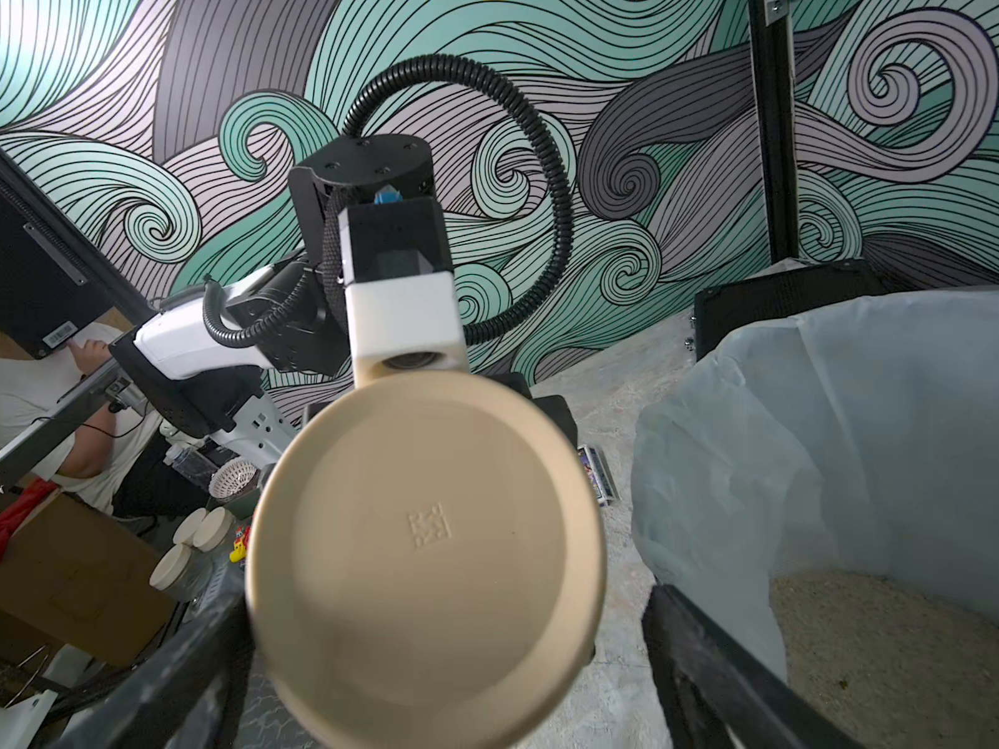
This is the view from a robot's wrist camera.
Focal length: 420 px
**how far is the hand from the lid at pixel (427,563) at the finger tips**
0.016 m

